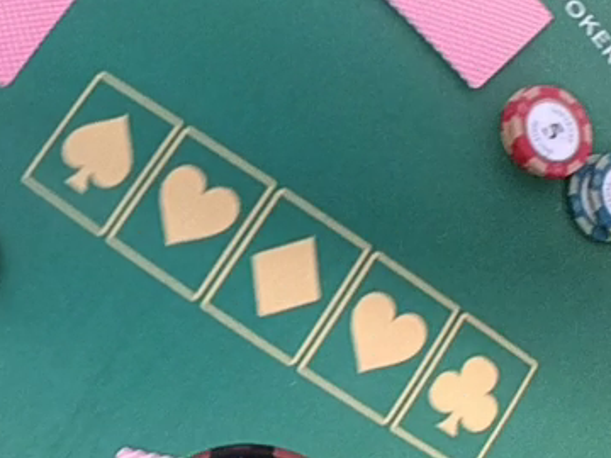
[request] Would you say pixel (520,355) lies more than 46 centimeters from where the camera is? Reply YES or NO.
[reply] NO
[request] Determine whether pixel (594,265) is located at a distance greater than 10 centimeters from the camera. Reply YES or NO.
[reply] YES
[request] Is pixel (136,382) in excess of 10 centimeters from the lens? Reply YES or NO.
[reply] YES
